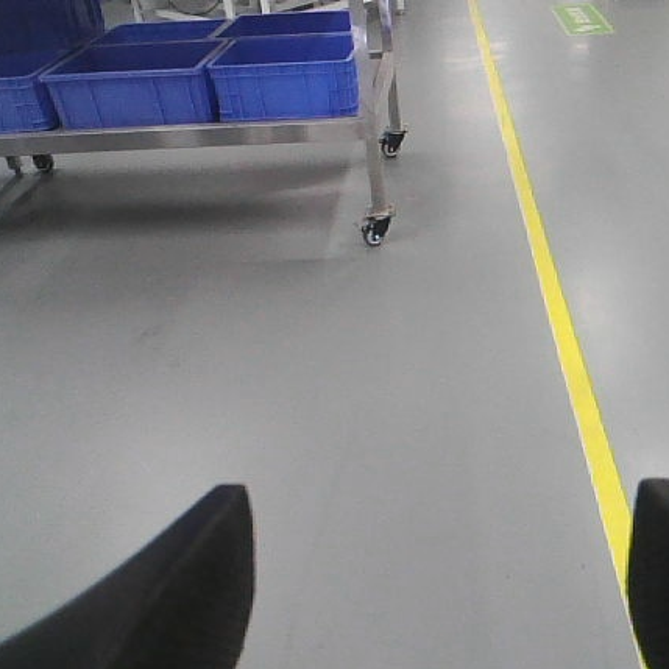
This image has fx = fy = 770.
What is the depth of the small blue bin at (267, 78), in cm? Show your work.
Real span ≈ 40.5 cm
Edges: (214, 81), (356, 74)
Apparent span = √((356 − 214)² + (81 − 74)²) = 142 px
Depth = focal length × real span / apparent span = 770 × 40.5 / 142 = 219.6 cm
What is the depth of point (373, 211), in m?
2.370
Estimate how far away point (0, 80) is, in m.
2.184
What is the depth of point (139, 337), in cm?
202.1
